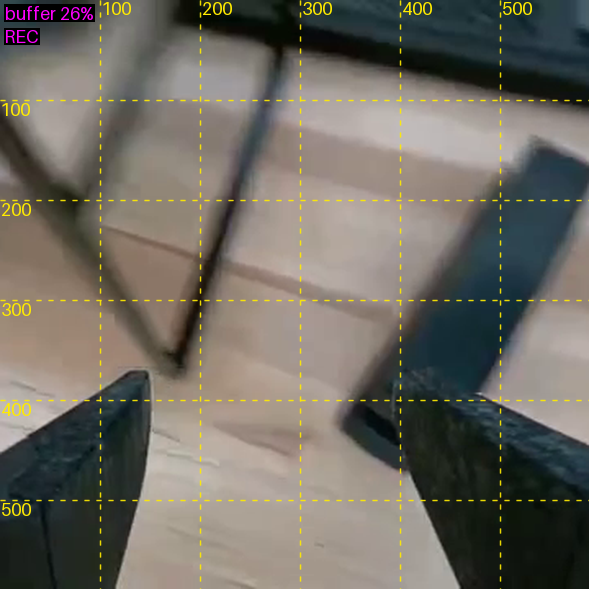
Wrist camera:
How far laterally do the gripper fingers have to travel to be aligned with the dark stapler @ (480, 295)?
right 0.084m
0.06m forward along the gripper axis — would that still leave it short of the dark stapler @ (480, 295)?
yes
